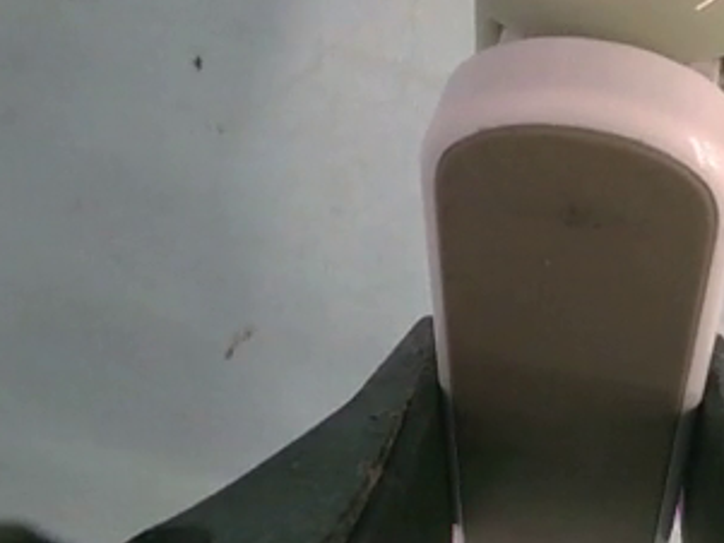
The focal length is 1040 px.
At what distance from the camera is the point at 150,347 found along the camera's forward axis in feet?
0.672

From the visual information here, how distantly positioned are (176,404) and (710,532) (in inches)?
4.84

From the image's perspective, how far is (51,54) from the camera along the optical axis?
0.669ft

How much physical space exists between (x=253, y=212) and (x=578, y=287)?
0.384 feet

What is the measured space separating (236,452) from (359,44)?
0.268 ft

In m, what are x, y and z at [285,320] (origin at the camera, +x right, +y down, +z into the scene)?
(-0.013, 0.009, 0.205)

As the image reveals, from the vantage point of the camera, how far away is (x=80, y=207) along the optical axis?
0.204 m

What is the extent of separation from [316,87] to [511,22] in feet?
0.379

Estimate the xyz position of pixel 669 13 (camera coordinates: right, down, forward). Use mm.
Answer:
(27, -23, 88)

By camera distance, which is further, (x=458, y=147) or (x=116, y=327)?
(x=116, y=327)

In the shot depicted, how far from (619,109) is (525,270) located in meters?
0.020

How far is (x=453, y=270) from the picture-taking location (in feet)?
0.327

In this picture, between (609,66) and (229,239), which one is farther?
(229,239)

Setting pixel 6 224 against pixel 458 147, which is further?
pixel 6 224

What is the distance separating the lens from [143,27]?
20.4cm

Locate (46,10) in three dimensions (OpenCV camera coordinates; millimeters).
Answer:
(-56, -48, 204)

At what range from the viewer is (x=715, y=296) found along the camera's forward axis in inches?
3.68

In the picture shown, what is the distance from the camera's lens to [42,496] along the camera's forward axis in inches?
8.05

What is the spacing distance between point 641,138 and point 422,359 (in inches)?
1.96

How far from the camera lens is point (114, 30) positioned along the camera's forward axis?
204mm

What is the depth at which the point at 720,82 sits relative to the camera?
91mm
